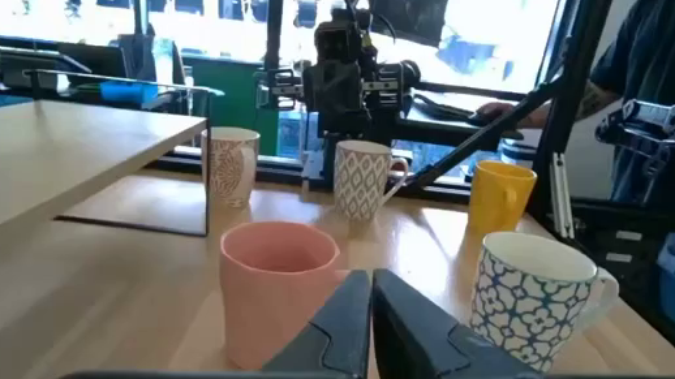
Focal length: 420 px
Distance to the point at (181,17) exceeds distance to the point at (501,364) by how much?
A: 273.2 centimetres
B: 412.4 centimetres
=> A
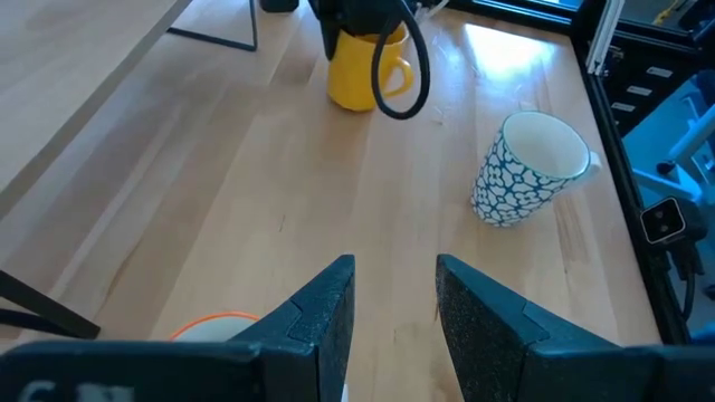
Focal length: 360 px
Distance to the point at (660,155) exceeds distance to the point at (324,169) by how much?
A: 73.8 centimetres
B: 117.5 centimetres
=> B
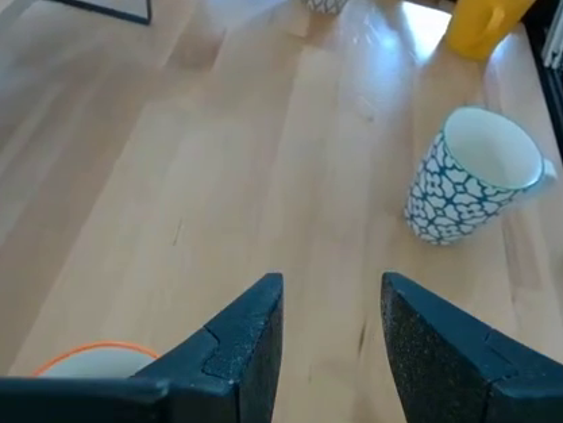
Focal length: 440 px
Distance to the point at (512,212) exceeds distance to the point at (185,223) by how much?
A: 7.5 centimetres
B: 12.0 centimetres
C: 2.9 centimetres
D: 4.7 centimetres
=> A
